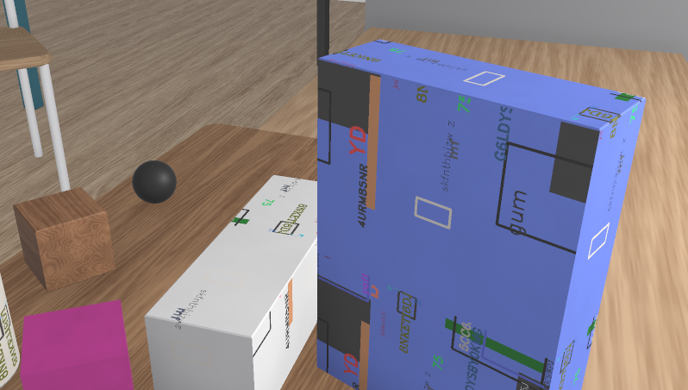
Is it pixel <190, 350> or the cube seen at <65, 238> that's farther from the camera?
The cube seen at <65, 238>.
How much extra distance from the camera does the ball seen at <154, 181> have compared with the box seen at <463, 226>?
313 mm.
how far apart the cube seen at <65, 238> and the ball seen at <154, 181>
138 mm.
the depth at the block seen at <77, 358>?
408 mm.
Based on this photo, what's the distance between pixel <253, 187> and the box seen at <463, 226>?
407 mm.
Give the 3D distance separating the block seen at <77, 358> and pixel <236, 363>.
92 mm.
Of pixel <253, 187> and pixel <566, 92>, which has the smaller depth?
Pixel <566, 92>.
